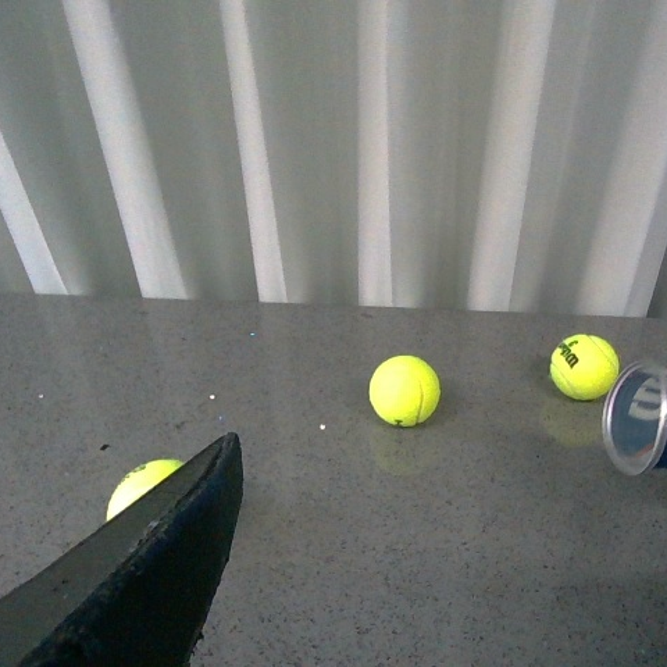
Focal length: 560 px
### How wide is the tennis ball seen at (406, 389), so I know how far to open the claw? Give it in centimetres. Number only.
6.5

